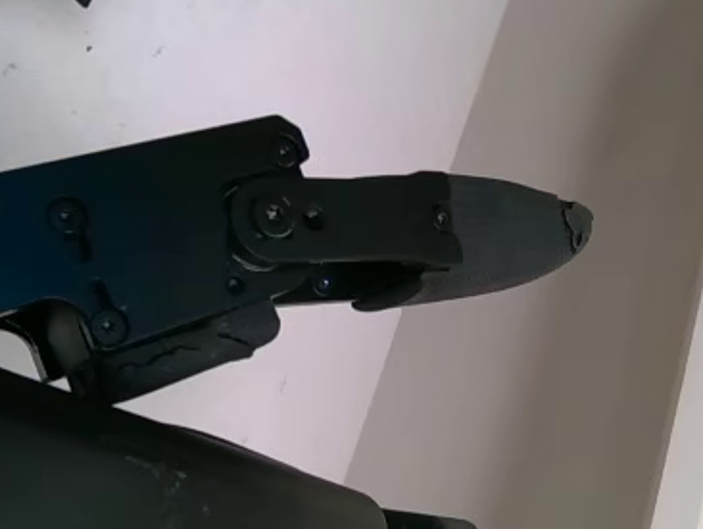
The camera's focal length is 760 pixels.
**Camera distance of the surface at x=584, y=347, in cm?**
It's roughly 70.4 centimeters from the lens.

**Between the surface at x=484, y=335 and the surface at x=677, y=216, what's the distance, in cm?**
Close to 21.4 centimeters.

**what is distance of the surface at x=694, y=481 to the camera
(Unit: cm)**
58.8 centimeters or so.

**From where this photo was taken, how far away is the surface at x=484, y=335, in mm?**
727 millimeters from the camera.

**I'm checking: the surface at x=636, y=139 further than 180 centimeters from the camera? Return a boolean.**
false

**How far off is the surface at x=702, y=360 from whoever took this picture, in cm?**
62.2 centimeters from the camera.

